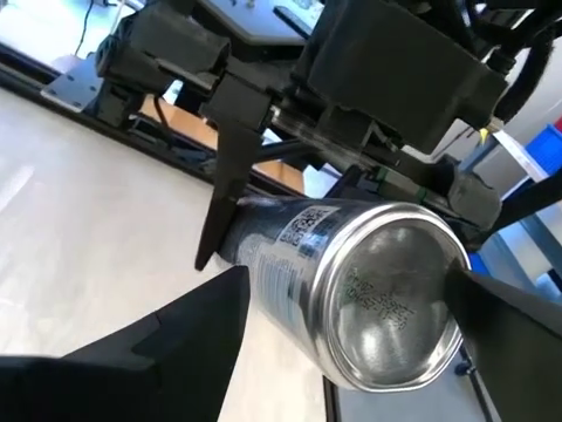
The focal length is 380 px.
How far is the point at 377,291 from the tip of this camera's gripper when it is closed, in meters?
0.009

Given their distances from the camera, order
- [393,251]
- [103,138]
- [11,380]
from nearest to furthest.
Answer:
[11,380]
[393,251]
[103,138]

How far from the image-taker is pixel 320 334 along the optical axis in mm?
94

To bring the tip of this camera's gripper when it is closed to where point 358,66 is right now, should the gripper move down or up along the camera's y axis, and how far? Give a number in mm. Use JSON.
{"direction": "up", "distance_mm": 67}

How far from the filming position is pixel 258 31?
85.8cm

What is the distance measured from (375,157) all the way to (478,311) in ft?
0.35

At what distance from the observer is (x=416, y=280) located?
0.11 metres

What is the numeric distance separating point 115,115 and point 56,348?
338mm

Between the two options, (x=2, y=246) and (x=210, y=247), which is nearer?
(x=210, y=247)

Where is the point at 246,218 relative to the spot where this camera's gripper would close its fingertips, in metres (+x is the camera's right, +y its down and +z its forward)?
(-0.035, -0.017, 0.057)

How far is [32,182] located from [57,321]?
17.7cm

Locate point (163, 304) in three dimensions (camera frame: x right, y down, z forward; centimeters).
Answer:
(-12.8, 10.2, 42.7)

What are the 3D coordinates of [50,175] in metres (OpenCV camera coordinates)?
(-0.268, -0.042, 0.469)

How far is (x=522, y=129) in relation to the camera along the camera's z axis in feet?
10.16

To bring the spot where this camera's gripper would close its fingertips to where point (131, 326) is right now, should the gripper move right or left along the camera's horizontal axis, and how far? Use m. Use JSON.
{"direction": "left", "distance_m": 0.048}

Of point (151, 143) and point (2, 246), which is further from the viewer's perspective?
point (151, 143)

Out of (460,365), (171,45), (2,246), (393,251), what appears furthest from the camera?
(460,365)

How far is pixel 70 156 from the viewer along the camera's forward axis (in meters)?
0.51

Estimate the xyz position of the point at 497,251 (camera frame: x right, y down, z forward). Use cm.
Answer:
(143.4, 26.8, 237.9)

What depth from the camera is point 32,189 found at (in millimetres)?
442

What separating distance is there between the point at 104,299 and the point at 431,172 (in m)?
0.34

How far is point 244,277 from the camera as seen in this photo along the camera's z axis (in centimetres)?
10.2

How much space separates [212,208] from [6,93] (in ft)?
1.63

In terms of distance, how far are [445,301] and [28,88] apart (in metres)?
0.60

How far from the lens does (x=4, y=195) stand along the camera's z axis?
0.42m

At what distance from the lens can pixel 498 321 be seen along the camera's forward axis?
80 millimetres

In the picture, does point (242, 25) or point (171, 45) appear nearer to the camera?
point (171, 45)
